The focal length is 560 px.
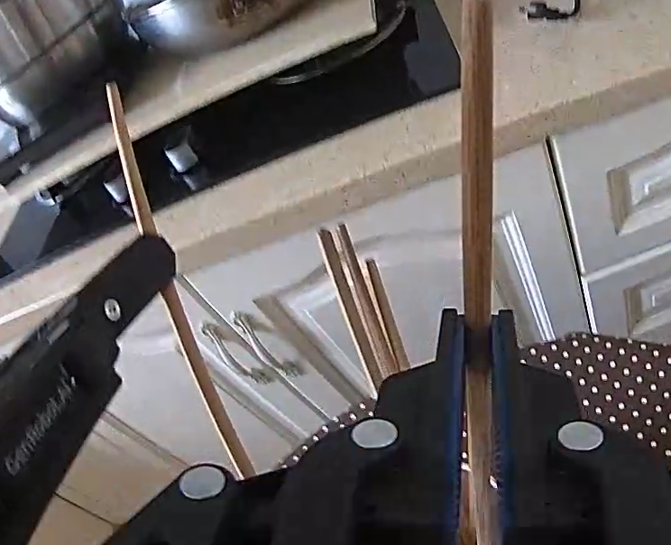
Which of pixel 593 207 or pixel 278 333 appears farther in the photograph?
pixel 278 333

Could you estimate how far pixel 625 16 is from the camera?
46.5 centimetres

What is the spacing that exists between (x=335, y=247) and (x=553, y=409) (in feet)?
0.547

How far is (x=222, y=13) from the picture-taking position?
1.738 ft

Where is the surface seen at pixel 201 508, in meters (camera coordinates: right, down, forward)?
(-0.021, 0.034, 0.074)

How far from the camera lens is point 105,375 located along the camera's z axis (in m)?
0.123

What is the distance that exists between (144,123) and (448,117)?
0.347 meters

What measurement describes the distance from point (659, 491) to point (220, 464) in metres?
0.985

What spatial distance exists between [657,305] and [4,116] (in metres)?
0.951

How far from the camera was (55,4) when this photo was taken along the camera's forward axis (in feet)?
1.929

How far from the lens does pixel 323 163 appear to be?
1.704 ft

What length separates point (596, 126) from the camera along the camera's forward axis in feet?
1.477

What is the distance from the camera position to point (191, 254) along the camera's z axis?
1.812 feet

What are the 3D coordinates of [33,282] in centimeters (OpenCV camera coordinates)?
(-40.5, 2.9, 66.2)

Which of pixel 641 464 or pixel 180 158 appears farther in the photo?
pixel 180 158

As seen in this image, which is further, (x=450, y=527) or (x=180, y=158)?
(x=180, y=158)

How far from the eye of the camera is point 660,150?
471mm
